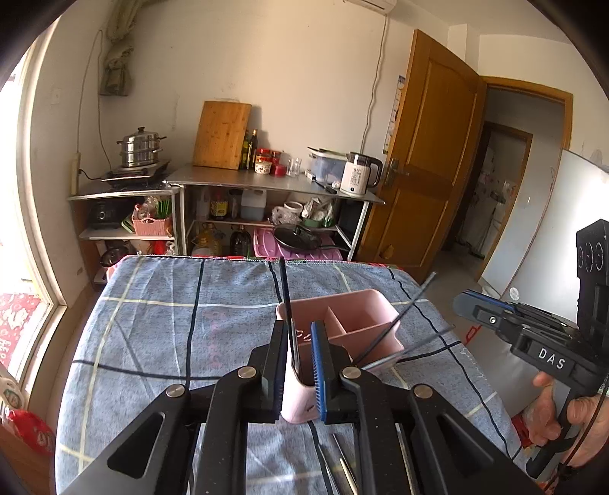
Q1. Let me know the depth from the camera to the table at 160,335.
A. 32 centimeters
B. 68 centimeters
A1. A

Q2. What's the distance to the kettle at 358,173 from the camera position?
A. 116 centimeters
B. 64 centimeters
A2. A

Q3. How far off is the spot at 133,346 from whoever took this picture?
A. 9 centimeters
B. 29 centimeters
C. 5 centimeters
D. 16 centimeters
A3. B

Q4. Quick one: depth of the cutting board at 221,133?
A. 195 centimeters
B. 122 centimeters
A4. B

